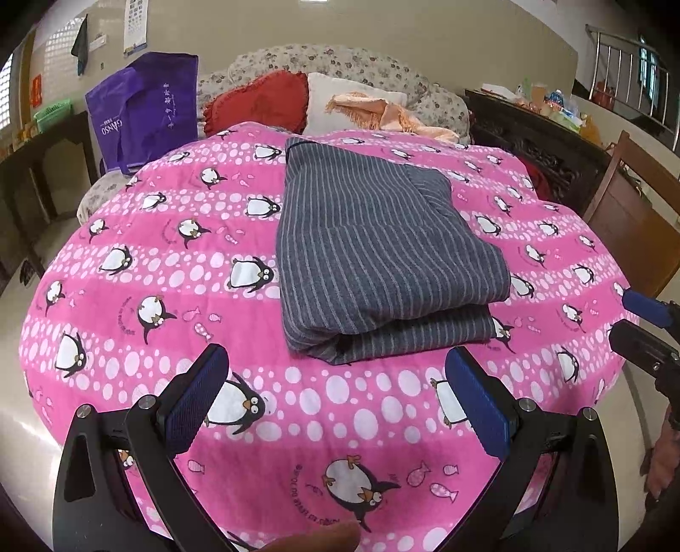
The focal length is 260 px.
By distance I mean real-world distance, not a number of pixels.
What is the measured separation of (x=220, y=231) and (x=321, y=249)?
17.8cm

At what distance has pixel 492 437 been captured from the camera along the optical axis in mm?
63

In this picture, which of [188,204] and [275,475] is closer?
[275,475]

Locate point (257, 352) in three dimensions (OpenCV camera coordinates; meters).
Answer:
(-0.068, 0.065, 0.215)

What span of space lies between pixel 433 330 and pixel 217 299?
210 millimetres

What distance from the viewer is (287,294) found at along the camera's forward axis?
20.5 centimetres

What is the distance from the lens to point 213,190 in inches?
15.09

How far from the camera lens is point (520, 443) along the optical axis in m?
0.05

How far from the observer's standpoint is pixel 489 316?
0.23m

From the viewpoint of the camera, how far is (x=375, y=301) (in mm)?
180

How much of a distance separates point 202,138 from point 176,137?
0.28 meters

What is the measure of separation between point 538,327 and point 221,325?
376 millimetres

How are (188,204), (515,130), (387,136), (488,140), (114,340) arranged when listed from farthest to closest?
(488,140) → (515,130) → (387,136) → (188,204) → (114,340)

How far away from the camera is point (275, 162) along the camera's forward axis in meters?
0.42

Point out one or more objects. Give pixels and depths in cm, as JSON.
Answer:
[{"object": "pink penguin-print fleece cover", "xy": [170, 271], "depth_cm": 26.3}, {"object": "purple tote bag", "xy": [146, 112], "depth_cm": 45.7}, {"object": "grey pinstriped garment", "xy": [378, 259], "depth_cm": 20.4}, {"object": "red heart-shaped cushion", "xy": [259, 102], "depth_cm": 77.8}, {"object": "floral sofa", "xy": [340, 63], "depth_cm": 82.8}]

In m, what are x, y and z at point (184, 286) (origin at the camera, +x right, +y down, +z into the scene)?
(-0.165, 0.010, 0.252)

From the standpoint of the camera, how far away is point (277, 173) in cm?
41.3

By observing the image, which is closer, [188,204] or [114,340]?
[114,340]
